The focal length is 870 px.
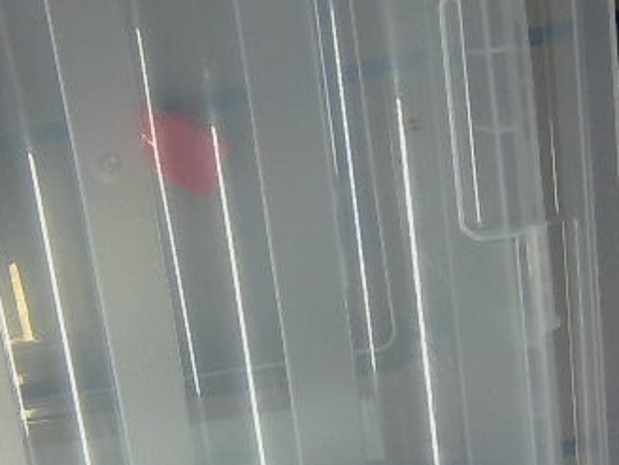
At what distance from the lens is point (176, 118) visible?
330 mm

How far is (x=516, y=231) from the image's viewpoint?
12.43 inches

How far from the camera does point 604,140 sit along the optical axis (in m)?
0.300

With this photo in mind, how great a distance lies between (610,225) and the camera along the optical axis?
305 mm

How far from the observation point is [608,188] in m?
0.303
